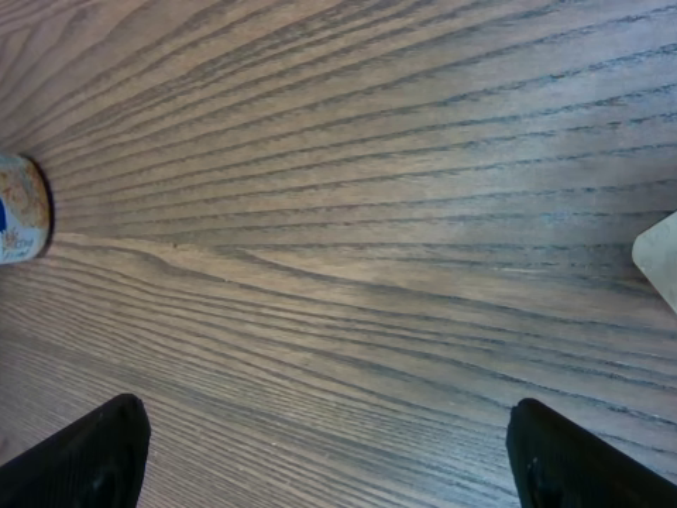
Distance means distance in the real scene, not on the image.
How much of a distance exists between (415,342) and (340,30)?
0.369 feet

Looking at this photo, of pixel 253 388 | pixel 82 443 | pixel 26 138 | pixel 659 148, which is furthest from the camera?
pixel 26 138

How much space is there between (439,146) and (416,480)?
120 millimetres

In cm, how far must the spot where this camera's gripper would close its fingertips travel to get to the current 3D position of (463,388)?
7.5

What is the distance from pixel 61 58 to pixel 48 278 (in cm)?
13.2

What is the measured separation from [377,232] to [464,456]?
8.3cm

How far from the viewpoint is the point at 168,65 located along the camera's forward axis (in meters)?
0.205

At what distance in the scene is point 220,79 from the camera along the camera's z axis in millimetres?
190

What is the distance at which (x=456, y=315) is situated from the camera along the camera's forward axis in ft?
0.501

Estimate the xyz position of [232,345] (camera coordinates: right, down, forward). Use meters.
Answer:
(-0.049, 0.041, 0.208)

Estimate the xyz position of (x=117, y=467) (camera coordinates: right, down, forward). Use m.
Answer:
(-0.040, 0.039, 0.082)

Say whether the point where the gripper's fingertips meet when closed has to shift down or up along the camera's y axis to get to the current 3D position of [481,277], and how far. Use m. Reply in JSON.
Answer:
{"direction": "up", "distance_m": 0.027}

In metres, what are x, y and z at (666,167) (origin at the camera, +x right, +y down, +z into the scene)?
(0.085, -0.023, 0.119)

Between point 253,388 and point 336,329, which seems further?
point 253,388

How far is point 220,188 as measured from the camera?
19.8 cm

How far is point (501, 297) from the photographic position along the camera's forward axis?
145 mm

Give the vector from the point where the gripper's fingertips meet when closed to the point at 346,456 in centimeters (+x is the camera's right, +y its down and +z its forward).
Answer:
(0.5, 4.7, 8.9)

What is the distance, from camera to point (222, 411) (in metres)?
0.218

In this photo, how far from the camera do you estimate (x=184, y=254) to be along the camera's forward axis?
0.216 metres

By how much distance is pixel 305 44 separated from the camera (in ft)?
0.550

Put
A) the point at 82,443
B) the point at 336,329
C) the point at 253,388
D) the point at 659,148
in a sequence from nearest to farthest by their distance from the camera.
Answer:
the point at 82,443
the point at 659,148
the point at 336,329
the point at 253,388

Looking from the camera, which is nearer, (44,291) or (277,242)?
(277,242)

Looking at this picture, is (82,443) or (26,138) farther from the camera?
(26,138)

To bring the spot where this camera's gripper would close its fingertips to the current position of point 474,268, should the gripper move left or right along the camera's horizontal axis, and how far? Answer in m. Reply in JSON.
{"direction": "right", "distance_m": 0.045}

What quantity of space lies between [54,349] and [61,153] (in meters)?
0.126

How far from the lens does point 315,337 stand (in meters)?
0.184

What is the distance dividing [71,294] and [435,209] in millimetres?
231
